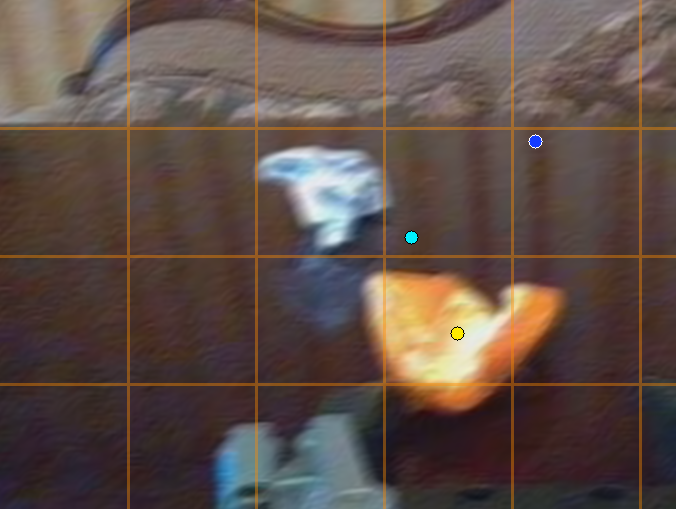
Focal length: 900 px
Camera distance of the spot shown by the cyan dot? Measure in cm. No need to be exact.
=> Around 35 centimeters
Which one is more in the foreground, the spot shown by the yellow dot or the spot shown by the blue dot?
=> The spot shown by the yellow dot
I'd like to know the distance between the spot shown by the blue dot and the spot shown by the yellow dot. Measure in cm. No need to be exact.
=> Around 24 centimeters
